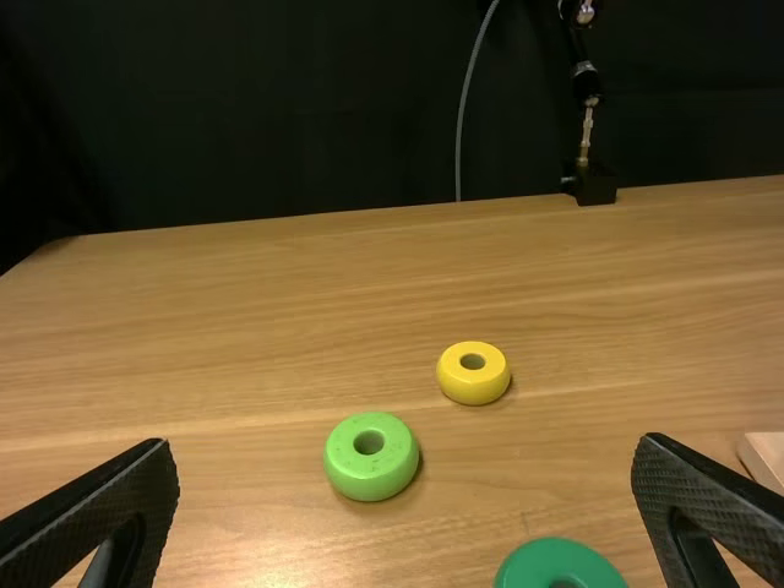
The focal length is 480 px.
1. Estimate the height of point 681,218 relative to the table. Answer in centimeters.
0.0 cm.
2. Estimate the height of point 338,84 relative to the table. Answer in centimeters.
13.7 cm.
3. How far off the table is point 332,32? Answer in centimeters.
19.8 cm.
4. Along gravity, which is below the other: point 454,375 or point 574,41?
Point 454,375.
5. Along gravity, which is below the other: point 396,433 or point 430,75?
Point 396,433.
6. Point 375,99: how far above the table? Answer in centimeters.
11.4 cm.
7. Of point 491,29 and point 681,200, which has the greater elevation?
Point 491,29.
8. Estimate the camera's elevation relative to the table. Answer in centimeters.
22.6 cm.
